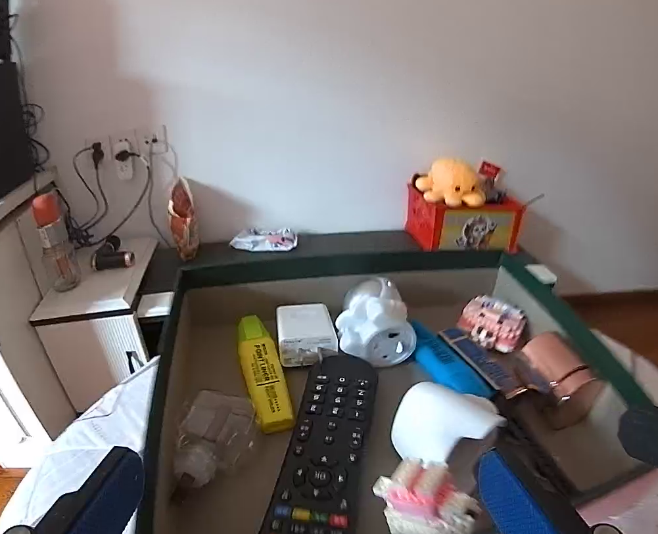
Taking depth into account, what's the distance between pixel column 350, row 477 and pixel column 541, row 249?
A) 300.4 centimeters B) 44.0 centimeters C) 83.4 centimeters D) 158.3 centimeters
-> D)
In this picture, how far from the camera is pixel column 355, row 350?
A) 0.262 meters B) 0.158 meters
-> A)
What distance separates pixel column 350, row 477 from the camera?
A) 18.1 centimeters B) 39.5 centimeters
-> A)
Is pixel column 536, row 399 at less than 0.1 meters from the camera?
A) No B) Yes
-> A)
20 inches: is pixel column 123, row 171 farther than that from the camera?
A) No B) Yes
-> B)
